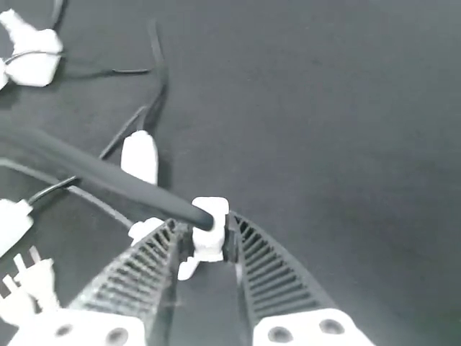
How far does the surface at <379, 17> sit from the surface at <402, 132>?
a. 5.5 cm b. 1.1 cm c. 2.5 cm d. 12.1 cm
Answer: d
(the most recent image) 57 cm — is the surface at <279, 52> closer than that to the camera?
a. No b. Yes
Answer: b
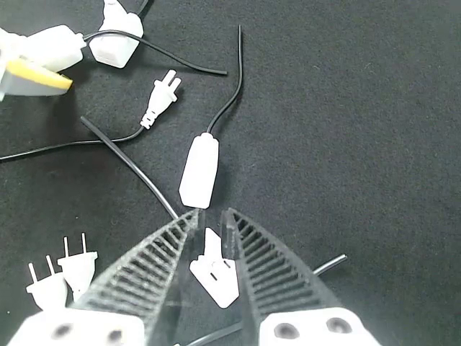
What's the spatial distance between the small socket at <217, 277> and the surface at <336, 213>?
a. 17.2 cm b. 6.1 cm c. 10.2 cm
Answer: c
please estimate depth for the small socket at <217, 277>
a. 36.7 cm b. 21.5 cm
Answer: b
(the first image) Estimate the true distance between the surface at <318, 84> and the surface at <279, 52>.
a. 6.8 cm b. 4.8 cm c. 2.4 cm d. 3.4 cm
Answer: b
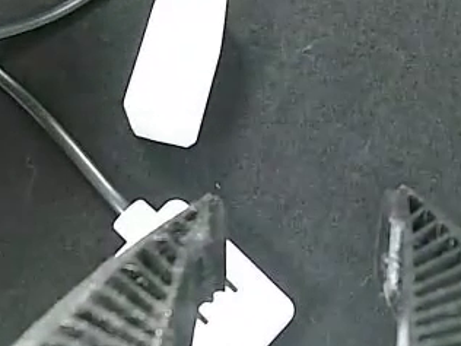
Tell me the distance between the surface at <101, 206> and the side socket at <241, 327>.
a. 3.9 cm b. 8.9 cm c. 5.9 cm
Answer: c
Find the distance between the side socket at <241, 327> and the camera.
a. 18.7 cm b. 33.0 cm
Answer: a
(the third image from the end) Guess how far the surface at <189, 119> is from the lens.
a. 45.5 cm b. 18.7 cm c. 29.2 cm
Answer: c
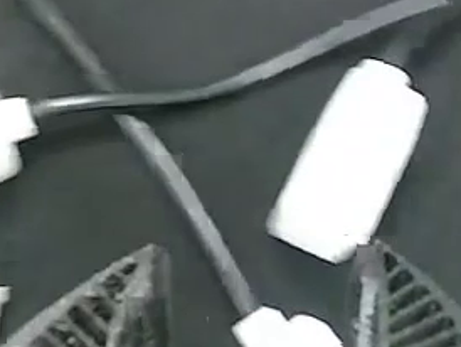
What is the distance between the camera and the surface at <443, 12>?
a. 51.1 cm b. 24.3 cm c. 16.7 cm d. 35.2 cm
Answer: b
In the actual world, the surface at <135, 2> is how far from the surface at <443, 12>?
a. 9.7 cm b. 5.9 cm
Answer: a
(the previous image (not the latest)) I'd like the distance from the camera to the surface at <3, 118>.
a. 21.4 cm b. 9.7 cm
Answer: a
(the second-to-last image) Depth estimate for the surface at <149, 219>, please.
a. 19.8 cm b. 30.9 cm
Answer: a
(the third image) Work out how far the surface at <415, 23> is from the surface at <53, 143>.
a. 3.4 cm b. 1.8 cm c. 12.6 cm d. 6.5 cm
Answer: c
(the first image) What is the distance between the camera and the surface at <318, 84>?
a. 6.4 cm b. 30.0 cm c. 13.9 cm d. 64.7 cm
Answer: b
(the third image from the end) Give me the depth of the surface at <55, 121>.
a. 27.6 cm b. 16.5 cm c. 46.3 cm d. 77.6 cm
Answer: a
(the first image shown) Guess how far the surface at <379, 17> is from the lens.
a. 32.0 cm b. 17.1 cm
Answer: a
